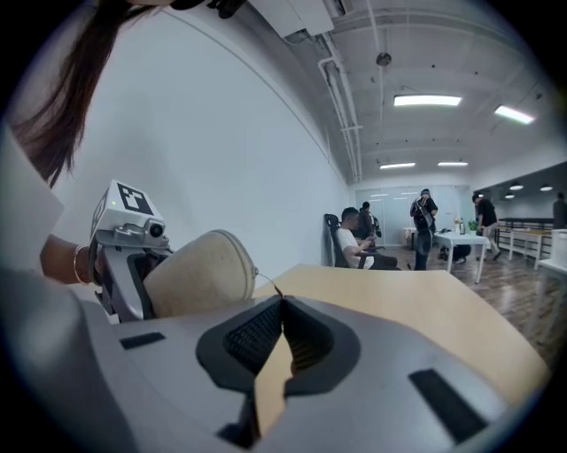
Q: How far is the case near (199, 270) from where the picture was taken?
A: 0.08 m
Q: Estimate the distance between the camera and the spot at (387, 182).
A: 4.00 m
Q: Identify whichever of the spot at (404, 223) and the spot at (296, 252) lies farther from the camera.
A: The spot at (404, 223)
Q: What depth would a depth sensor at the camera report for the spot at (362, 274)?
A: 0.68 m
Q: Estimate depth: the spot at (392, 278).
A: 0.57 m
